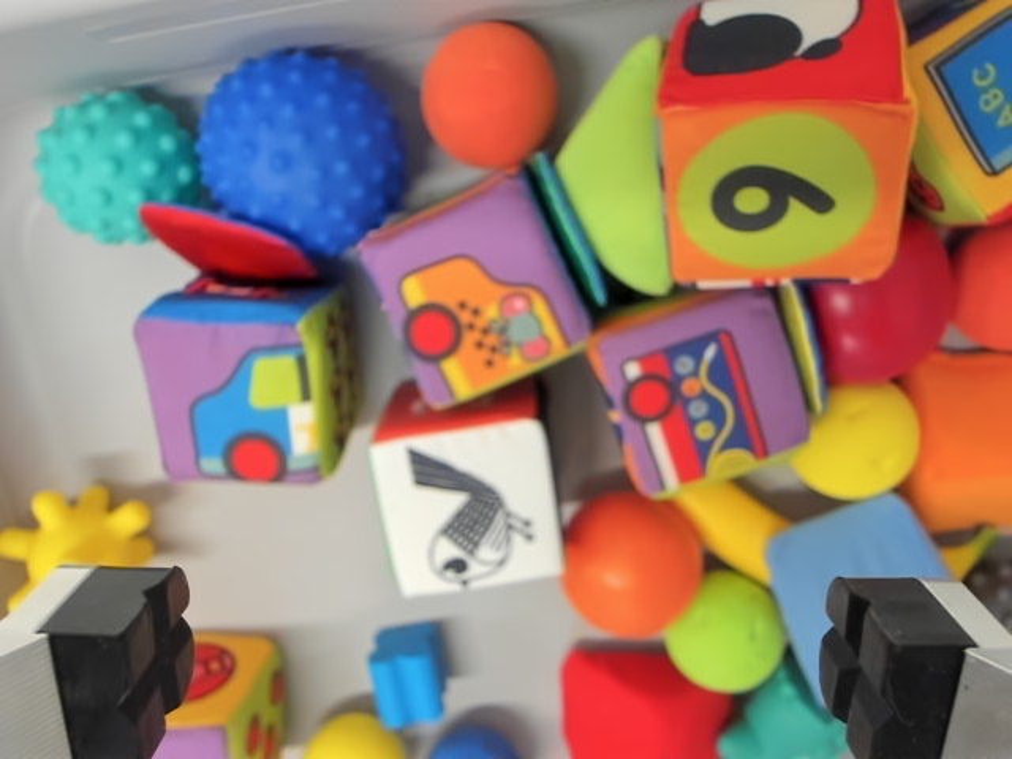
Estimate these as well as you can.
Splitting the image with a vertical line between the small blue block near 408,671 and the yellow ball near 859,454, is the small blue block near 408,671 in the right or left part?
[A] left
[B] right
A

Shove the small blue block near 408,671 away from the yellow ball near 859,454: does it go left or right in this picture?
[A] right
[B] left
B

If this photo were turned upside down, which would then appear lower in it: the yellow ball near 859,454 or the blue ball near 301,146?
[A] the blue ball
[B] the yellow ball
A

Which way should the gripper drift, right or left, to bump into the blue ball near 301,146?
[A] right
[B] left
B

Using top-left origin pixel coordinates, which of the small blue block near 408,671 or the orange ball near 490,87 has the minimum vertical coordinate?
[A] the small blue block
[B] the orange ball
B

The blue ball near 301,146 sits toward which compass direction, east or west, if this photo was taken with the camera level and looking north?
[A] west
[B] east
A

